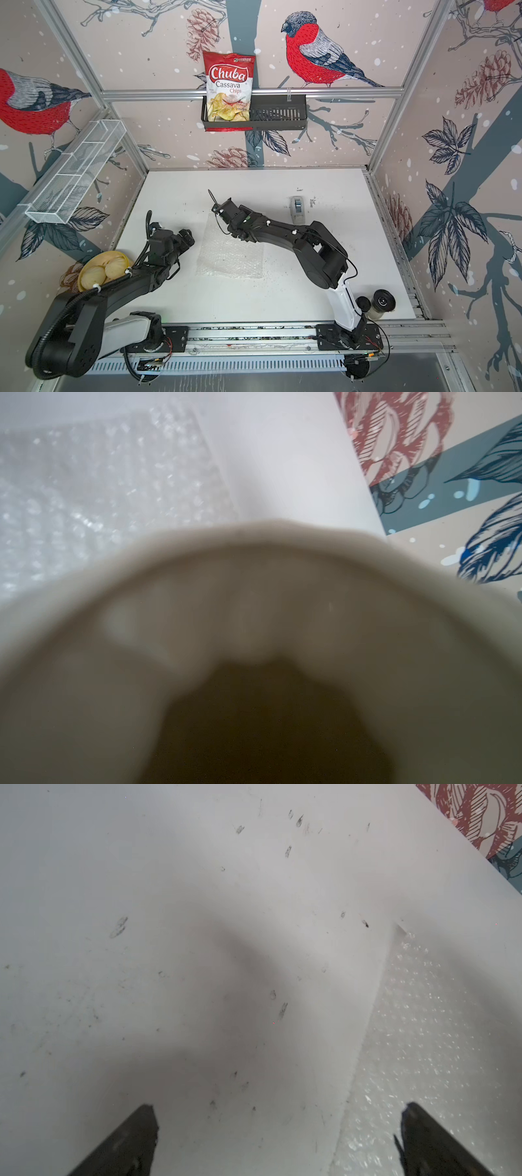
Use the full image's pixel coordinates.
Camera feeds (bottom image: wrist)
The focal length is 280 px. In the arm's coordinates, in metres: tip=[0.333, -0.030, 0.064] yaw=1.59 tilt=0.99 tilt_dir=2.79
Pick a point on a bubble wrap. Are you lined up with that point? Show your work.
Bubble wrap: pixel (419, 1059)
Spot straight below the gripper: (225, 1108)
Offset right in the image: about 0.148 m
Offset up in the image: about 0.028 m
Image right, in the arm's axes = (cos(yaw), sin(yaw)) = (cos(1.59), sin(1.59)) = (-0.019, 1.000)
Image up, in the arm's axes = (-sin(yaw), cos(yaw)) = (-1.000, -0.019)
Move = offset right * image right + offset up * image up = 0.148 * (-0.019, 1.000) + 0.028 * (-1.000, -0.019) = (-0.031, 0.147) m
Target = tip + move = (0.333, -0.030) + (-0.031, 0.147) = (0.302, 0.117) m
Length of the move = sqrt((-0.031)^2 + 0.147^2) = 0.150 m
Lined up (within 0.02 m)? 0.150 >= 0.02, so no
